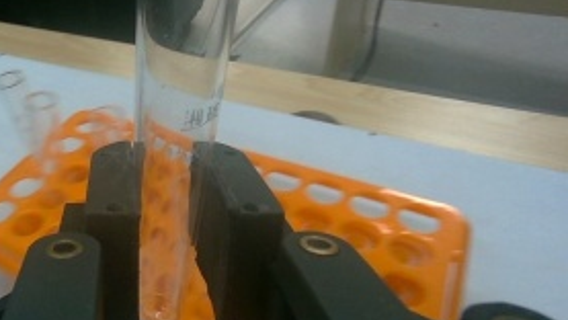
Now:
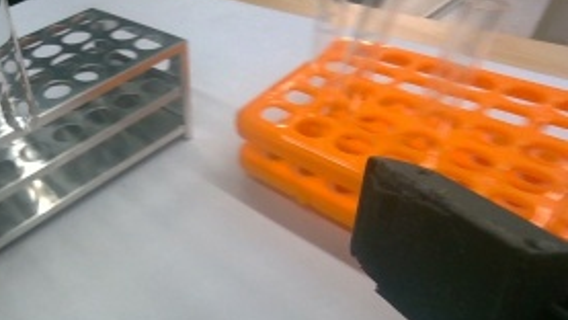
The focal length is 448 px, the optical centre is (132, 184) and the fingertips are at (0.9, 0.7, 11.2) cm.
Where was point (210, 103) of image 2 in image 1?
out of view
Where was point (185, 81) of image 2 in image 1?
out of view
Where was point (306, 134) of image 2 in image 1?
[18, 233]
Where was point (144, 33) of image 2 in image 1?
out of view
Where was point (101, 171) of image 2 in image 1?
out of view
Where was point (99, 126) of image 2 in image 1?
out of view
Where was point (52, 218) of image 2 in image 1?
out of view
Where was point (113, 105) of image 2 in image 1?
out of view
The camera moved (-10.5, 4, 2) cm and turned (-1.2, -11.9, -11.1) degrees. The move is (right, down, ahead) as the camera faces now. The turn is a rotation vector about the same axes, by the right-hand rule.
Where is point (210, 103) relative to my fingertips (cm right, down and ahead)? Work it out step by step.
Same point in image 1: out of view, so can't triangulate
Depth ≈ 35.2 cm
Right of the camera = (x - centre x) * depth / focal length = (210 - 132) * 35.2 / 448 = 6.1 cm
Down from the camera = (y - centre y) * depth / focal length = (103 - 184) * 35.2 / 448 = -6.4 cm
Offset = (right, down, depth) - fingertips = (6.1, -6.4, 35.2) - (0.9, 0.7, 11.2) = (5.2, -7.1, 24.0) cm
Between the fingers? no
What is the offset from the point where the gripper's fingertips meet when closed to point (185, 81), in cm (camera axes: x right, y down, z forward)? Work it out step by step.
Same point in image 1: out of view, so can't triangulate
Depth ≈ 29.0 cm
Right of the camera = (x - centre x) * depth / focal length = (185 - 132) * 29.0 / 448 = 3.4 cm
Down from the camera = (y - centre y) * depth / focal length = (81 - 184) * 29.0 / 448 = -6.7 cm
Offset = (right, down, depth) - fingertips = (3.4, -6.7, 29.0) - (0.9, 0.7, 11.2) = (2.5, -7.4, 17.8) cm
Between the fingers? no
